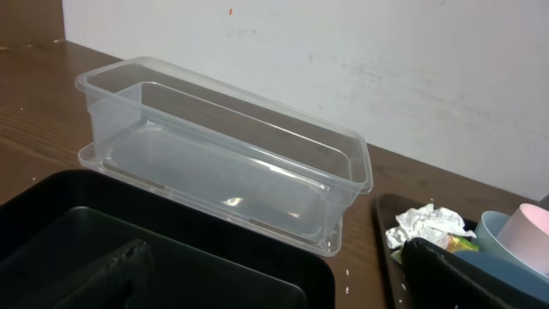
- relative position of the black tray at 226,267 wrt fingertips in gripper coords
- 4.8 cm to the left; 14.4 cm down; 12.4 cm forward.
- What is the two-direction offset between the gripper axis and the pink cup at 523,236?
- 31.1 cm to the right; 17.2 cm down.
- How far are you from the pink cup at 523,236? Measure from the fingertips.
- Approx. 40.6 cm.
